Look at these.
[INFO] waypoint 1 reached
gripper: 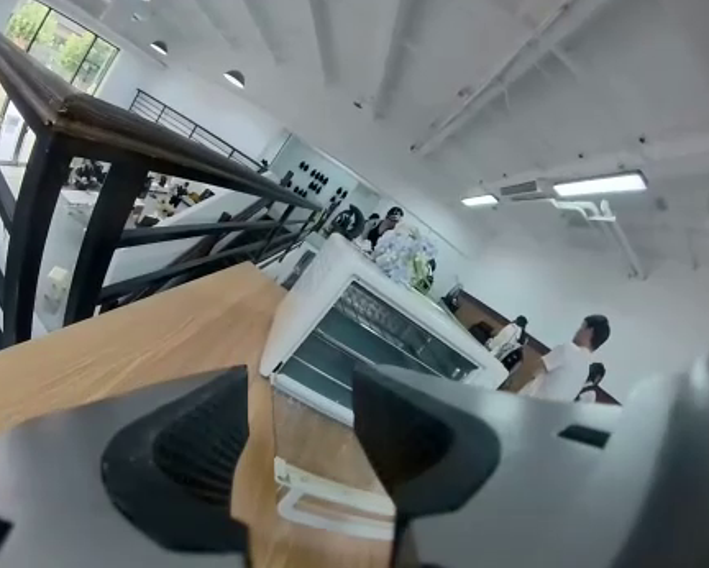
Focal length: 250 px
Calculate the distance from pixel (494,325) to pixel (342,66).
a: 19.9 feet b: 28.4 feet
a

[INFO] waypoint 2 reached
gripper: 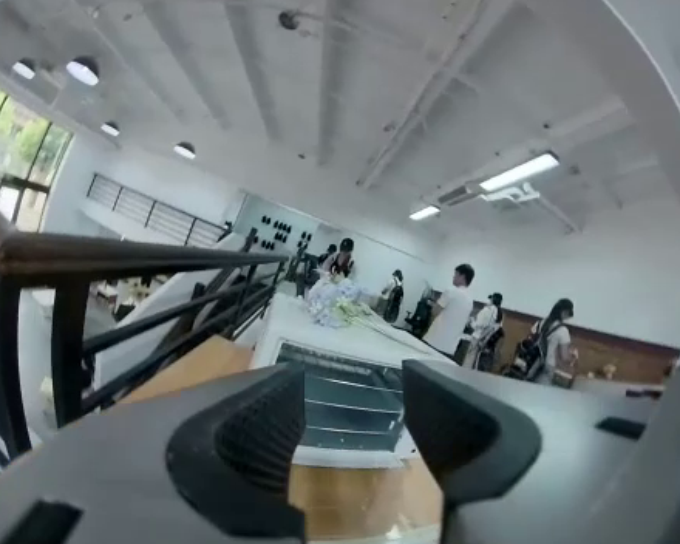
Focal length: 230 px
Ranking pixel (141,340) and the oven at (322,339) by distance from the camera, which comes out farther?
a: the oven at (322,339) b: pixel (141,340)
b

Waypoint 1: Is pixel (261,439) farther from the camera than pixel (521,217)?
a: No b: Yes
a

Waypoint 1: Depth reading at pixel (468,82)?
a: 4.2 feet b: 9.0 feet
b

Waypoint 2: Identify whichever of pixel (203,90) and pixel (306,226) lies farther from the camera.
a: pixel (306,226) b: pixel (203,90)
a

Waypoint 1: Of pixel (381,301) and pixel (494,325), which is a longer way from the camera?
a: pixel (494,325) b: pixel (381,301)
a

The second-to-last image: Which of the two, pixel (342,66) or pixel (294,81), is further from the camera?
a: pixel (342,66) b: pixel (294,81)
b

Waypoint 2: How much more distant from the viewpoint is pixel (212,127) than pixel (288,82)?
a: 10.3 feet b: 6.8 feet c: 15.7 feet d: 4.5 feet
b

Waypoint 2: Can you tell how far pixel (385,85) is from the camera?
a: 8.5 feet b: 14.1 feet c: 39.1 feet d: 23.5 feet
a

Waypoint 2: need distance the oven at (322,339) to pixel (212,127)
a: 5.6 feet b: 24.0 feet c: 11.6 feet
b

